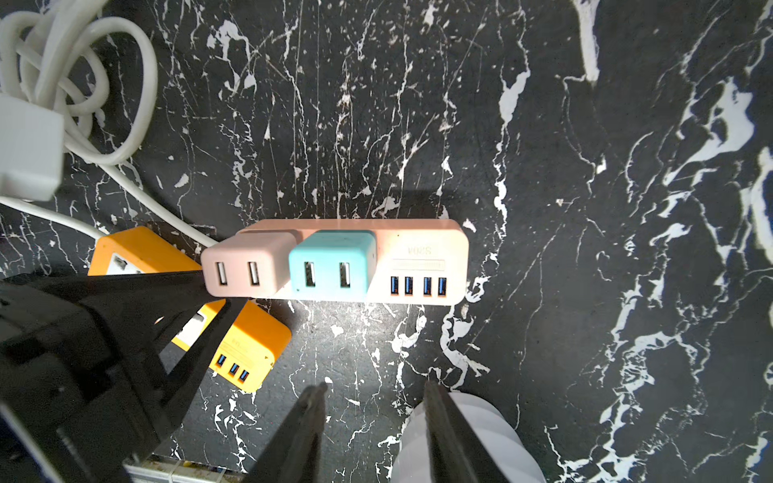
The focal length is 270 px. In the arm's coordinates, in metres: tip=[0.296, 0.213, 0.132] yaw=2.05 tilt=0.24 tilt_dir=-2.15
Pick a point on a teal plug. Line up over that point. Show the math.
Teal plug: at (334, 259)
Spot straight below the gripper: (392, 294)
Error right in the picture ~ -0.029 m
Error up in the picture ~ 0.031 m
Picture right, in the arm's axes = (cos(yaw), sin(yaw)) = (cos(2.05), sin(2.05)) = (-0.461, 0.887)
Picture up, in the arm's axes = (-sin(yaw), cos(yaw)) = (-0.887, -0.461)
Move = error right * picture right + error up * picture up = -0.029 * (-0.461, 0.887) + 0.031 * (-0.887, -0.461) = (-0.014, -0.040) m
Goal = tip + move = (0.296, 0.213) + (-0.014, -0.040) = (0.282, 0.173) m
Distance to move = sqrt((-0.014)**2 + (-0.040)**2) = 0.042 m
Lined up already (within 0.02 m)? 0.042 >= 0.02, so no
